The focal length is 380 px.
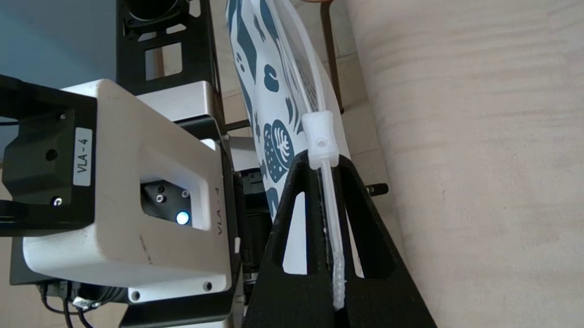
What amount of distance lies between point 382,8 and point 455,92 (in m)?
0.100

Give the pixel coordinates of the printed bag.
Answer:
(263, 61)

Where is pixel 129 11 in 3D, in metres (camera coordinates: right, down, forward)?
(-0.249, -0.233, 0.575)

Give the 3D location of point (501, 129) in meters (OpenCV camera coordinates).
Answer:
(0.143, -0.023, 0.256)

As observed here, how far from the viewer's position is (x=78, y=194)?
24.1 cm

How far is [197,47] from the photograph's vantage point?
0.565 m

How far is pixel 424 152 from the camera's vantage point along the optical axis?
27.2 centimetres

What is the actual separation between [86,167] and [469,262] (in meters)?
0.260

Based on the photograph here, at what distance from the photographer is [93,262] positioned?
247 mm

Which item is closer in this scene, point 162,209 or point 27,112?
point 27,112

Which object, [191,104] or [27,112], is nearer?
[27,112]

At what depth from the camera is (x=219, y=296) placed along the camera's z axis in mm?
459

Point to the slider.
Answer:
(321, 136)

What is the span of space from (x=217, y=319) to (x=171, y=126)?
0.768ft

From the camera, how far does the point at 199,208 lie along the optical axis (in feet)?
1.494

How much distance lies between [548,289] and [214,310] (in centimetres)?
35.2

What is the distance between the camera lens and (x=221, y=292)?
46.1 cm

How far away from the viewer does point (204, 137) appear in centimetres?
53.4

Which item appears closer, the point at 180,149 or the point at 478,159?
the point at 478,159
